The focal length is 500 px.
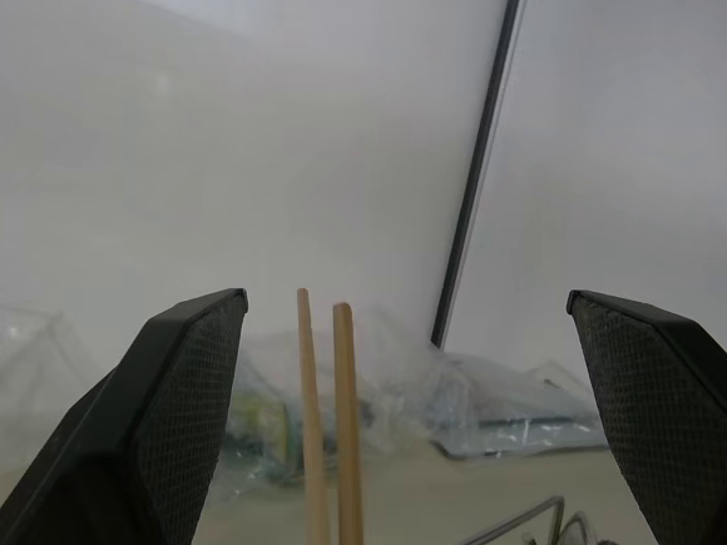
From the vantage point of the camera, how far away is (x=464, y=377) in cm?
58.1

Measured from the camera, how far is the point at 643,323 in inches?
3.05

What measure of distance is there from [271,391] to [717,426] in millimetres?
435

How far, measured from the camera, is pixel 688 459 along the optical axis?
0.067 metres

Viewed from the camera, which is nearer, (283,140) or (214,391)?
(214,391)

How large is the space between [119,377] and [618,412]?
8.0 centimetres

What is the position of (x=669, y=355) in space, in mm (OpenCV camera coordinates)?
(44, 12, 71)

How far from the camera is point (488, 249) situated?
0.935 m

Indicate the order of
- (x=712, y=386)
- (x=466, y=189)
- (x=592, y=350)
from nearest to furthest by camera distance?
(x=712, y=386) < (x=592, y=350) < (x=466, y=189)

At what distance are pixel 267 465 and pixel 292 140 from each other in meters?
0.518

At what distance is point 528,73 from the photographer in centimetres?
84.5

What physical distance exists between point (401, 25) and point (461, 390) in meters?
0.603

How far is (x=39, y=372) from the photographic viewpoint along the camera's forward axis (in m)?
0.391

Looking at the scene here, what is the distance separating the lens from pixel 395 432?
0.540 meters

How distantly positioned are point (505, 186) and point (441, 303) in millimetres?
263

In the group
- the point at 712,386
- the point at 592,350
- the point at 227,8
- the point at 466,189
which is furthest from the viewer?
the point at 466,189

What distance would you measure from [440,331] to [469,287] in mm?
108

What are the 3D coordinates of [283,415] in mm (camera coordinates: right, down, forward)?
(-70, 127, 440)

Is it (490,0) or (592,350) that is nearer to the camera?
(592,350)

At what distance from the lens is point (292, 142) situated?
784 millimetres

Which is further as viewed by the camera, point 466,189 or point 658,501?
point 466,189

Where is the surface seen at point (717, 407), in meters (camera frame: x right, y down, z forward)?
(0.045, 0.017, 0.062)

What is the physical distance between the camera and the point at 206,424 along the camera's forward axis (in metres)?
0.080
